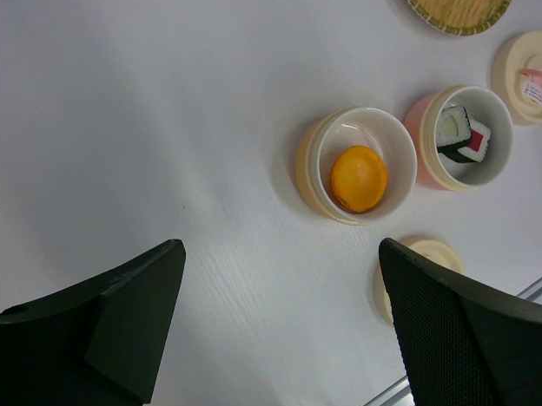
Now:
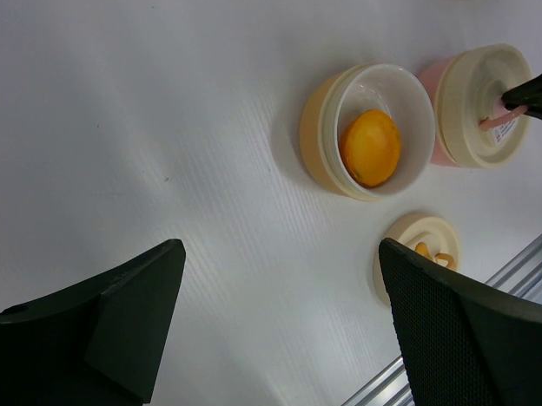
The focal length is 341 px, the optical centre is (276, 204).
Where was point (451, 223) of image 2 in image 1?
[455, 245]
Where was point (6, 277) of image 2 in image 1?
[62, 284]
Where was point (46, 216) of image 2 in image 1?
[91, 238]
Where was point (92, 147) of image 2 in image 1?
[125, 186]
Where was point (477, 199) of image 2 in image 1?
[483, 221]
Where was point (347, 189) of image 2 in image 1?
[336, 215]
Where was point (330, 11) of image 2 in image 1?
[320, 64]
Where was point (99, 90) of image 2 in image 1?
[131, 142]
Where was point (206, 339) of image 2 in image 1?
[216, 344]
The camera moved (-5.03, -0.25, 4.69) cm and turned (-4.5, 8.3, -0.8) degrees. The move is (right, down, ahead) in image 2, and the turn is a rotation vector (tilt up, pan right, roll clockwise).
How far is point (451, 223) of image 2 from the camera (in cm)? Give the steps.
Match in image 1: (455, 245)
Lens distortion: small
Without the rotation = (455, 245) rotated by (4.5, -8.3, 0.8) degrees = (395, 218)
Disparity in x = 395 - 451 = -56 px
Pixels from centre = 395 - 276 = 119 px
Depth = (focal length * move right - pixels from centre * move ahead) / disparity = (341 * (-5.03) - 119 * 4.69) / (-56) = (-1715.23 - 558.11) / (-56) = -2273.34 / (-56) = 40.6 cm
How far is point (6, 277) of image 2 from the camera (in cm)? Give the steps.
Match in image 1: (62, 284)
Lens distortion: small
Without the rotation = (62, 284) rotated by (4.5, -8.3, 0.8) degrees = (-11, 260)
Disparity in x = -11 - 6 = -17 px
Pixels from centre = -11 - 276 = -287 px
Depth = (focal length * move right - pixels from centre * move ahead) / disparity = (341 * (-5.03) - (-287) * 4.69) / (-17) = (-1715.23 - (-1346.03)) / (-17) = -369.2 / (-17) = 21.7 cm
